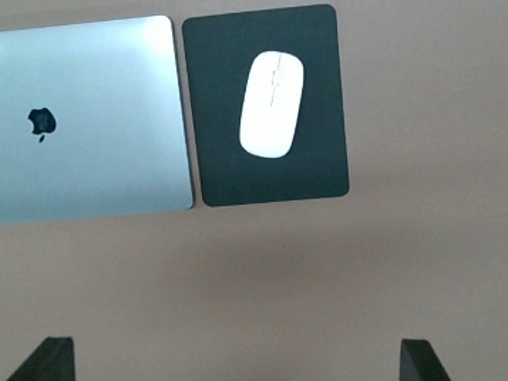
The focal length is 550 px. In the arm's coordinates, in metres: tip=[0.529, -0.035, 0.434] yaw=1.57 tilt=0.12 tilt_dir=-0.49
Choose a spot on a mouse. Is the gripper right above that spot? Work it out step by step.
Mouse: at (271, 110)
Where the gripper would land: (287, 123)
Error right in the image: about -0.017 m
Error up in the image: about 0.014 m
Image right, in the arm's axes = (cos(yaw), sin(yaw)) = (cos(1.57), sin(1.57)) = (0.001, 1.000)
Image up, in the arm's axes = (-sin(yaw), cos(yaw)) = (-1.000, 0.001)
Move = error right * image right + error up * image up = -0.017 * (0.001, 1.000) + 0.014 * (-1.000, 0.001) = (-0.014, -0.017) m
Goal = tip + move = (0.529, -0.035) + (-0.014, -0.017) = (0.515, -0.052) m
Distance to move = sqrt((-0.014)^2 + (-0.017)^2) = 0.022 m
Lined up (within 0.02 m)? 0.022 >= 0.02, so no
